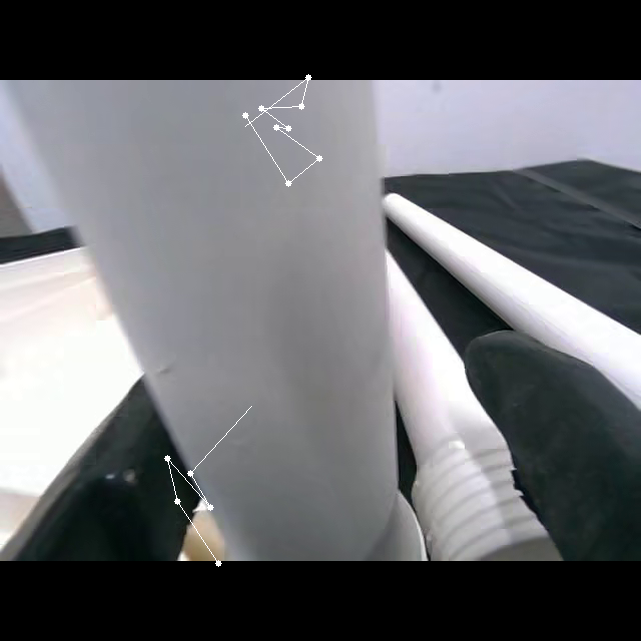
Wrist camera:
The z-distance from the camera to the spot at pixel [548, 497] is 6.6 centimetres.
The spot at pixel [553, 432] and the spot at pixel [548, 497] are 1.1 centimetres apart.
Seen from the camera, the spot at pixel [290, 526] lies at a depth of 6.7 centimetres.
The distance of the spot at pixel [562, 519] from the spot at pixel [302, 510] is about 4.1 centimetres.
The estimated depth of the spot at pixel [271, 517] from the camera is 6.6 centimetres.
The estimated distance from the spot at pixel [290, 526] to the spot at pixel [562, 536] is 4.3 centimetres.
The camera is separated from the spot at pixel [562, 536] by 6.3 centimetres.
